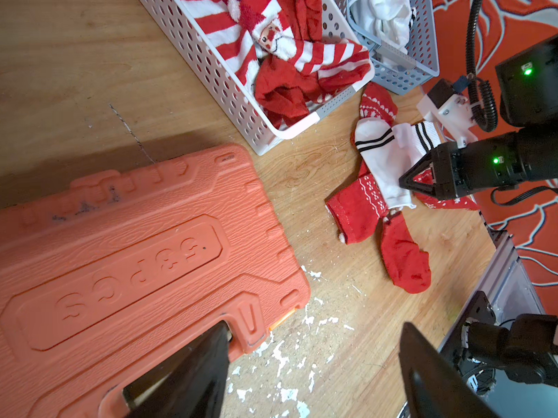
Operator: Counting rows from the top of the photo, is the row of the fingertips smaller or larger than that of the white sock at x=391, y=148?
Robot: Larger
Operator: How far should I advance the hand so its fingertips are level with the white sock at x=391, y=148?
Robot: 0.341 m
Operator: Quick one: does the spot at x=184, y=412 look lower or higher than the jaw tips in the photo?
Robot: Lower
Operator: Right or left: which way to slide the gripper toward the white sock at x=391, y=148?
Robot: Right
